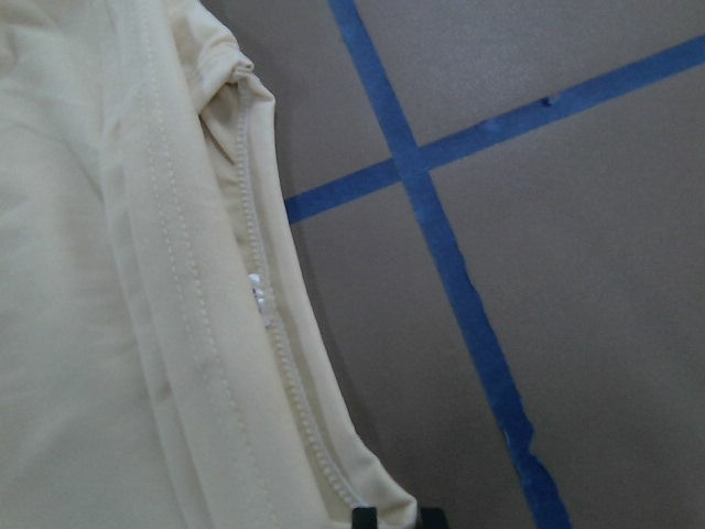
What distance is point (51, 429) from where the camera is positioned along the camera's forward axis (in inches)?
7.07

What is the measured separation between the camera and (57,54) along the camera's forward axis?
21.9cm

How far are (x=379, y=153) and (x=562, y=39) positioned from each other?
0.259 ft

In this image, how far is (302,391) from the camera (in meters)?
0.170

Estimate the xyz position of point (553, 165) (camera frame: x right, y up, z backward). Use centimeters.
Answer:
(6.9, 3.3, -17.4)

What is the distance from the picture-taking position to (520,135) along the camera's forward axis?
18.1cm

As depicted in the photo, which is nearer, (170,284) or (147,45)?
(170,284)

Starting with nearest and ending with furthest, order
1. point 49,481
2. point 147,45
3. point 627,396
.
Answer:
point 627,396
point 49,481
point 147,45

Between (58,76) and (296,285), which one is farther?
(58,76)

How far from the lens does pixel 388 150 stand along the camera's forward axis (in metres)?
0.189

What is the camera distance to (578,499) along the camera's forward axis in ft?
0.492

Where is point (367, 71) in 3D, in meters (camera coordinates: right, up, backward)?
(0.006, 0.075, -0.198)

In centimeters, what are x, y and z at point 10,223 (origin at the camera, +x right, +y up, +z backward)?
(-13.5, 1.6, -20.0)

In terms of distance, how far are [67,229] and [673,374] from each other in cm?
21.7

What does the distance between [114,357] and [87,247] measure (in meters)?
0.045

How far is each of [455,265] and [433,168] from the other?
3.7 centimetres

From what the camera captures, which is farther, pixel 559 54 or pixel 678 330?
pixel 559 54

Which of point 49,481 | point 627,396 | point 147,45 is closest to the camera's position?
point 627,396

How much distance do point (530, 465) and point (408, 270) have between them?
0.072 meters

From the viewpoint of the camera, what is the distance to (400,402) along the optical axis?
16.7 centimetres

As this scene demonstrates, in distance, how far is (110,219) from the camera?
0.189 metres

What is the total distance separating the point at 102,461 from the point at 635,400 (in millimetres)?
175

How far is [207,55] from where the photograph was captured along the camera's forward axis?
0.658 feet
